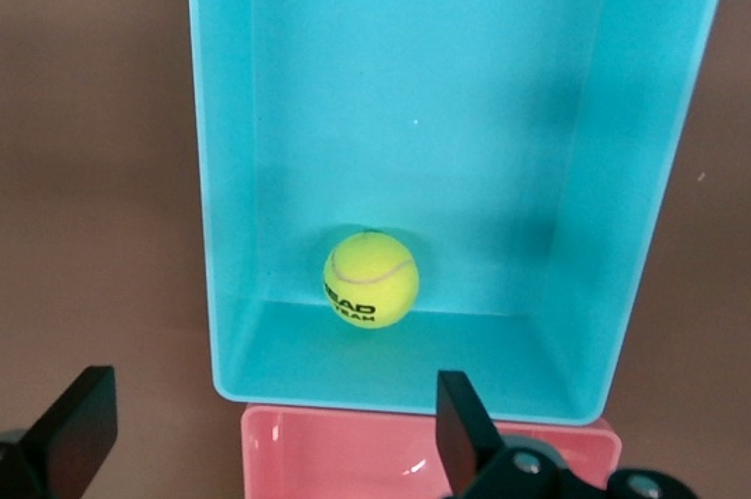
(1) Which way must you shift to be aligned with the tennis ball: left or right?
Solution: Right, that's it.
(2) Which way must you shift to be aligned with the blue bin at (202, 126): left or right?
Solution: Left, that's it.
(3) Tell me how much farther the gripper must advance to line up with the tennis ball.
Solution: Around 7.7 inches to go.
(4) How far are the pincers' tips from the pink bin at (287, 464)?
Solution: It measures 15.3 inches.
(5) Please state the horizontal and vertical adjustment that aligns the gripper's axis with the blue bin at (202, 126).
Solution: It's 1.9 inches to the left and 3.0 inches up in the gripper's frame.
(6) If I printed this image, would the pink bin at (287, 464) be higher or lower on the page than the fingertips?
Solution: The pink bin at (287, 464) is lower in the image.
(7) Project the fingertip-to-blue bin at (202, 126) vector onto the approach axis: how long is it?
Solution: About 5.2 inches.
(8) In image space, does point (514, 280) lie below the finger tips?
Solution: No.
